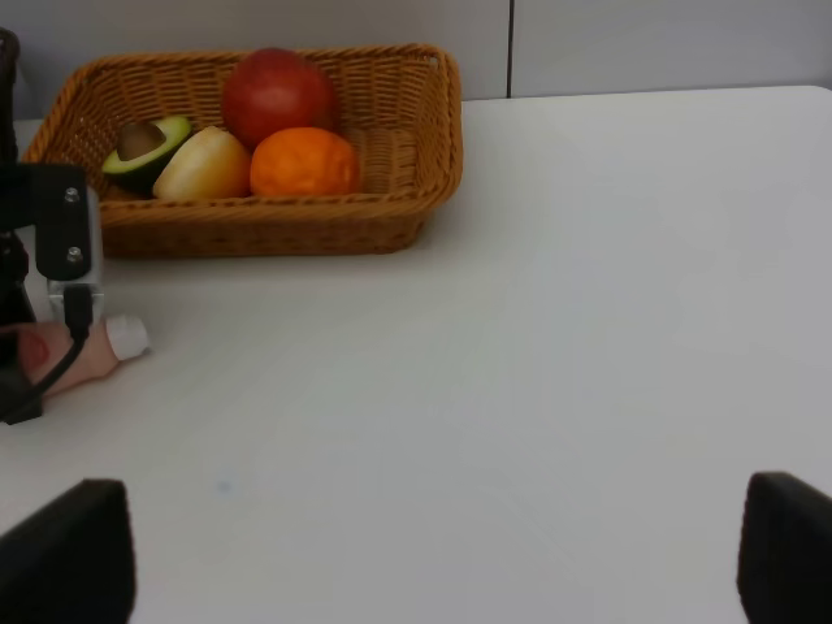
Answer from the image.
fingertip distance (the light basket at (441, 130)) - 443 mm
